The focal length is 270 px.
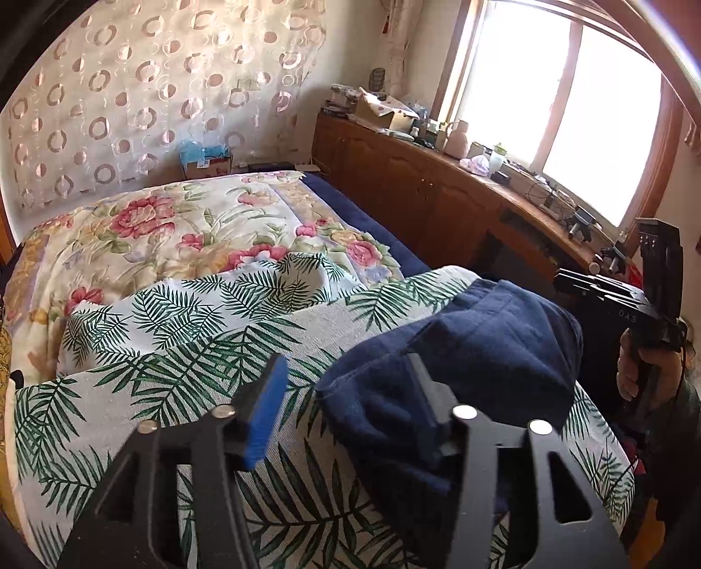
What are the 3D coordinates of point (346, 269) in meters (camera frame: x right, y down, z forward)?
(0.006, -0.066, 0.727)

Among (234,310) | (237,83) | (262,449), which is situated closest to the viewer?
(262,449)

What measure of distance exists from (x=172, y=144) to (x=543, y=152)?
7.168 feet

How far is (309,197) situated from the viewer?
1.037m

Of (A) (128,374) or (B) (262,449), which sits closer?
(B) (262,449)

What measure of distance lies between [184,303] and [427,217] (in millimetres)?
1190

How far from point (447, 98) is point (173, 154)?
5.817ft

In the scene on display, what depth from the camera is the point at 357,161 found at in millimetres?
1561

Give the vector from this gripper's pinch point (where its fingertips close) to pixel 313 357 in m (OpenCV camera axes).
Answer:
(-0.025, 0.016, 0.081)

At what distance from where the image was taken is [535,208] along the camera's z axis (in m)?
1.023

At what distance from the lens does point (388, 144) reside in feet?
4.393

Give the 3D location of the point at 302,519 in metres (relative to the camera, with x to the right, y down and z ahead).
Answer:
(-0.025, 0.137, 0.120)

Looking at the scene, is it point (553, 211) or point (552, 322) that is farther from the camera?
point (553, 211)

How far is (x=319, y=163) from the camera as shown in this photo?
1.857 metres

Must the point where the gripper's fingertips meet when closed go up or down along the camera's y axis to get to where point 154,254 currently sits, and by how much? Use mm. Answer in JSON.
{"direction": "up", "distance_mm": 143}

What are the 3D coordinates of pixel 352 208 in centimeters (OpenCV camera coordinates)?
(3.1, -34.2, 104.3)

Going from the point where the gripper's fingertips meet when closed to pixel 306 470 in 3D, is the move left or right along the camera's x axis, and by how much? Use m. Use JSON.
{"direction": "left", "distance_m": 0.024}

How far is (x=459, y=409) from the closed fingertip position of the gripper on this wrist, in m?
0.068

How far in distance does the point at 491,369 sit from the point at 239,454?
0.151 metres

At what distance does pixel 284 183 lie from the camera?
109.9cm

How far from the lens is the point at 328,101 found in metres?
1.611

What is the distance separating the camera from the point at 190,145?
50.35 inches

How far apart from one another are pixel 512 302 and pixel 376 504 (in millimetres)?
187

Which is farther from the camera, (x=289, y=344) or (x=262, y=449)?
(x=289, y=344)

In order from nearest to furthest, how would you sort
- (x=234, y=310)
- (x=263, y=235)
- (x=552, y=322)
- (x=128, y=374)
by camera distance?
(x=128, y=374), (x=552, y=322), (x=234, y=310), (x=263, y=235)

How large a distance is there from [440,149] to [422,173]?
0.959 ft

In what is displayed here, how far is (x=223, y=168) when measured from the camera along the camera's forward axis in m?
1.337
